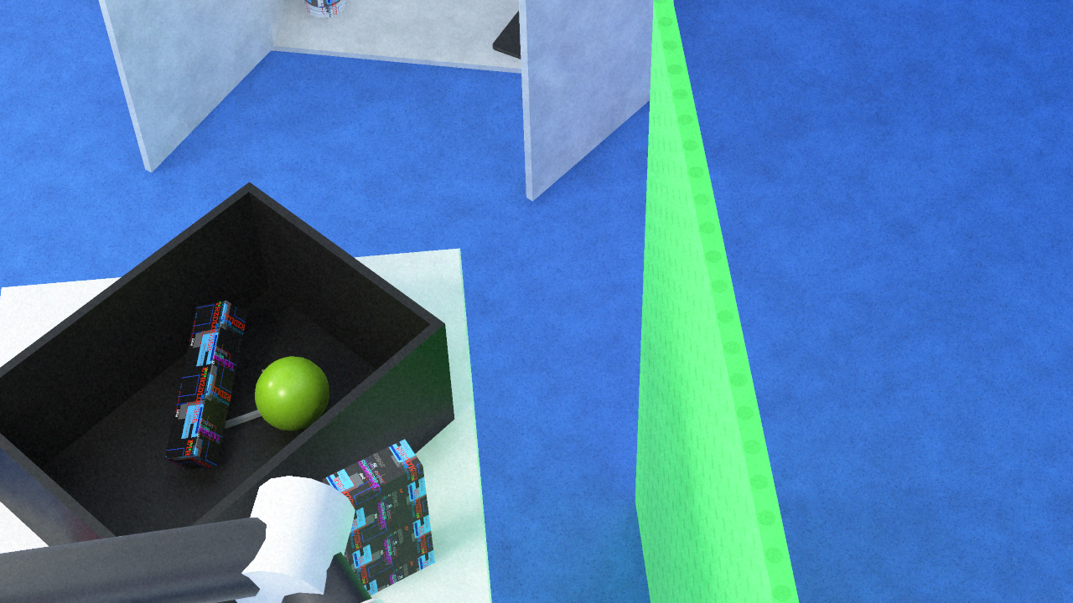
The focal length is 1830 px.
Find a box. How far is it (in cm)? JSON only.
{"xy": [206, 385], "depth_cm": 195.5}
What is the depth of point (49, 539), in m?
1.90
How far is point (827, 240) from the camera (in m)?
2.96
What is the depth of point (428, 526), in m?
1.84
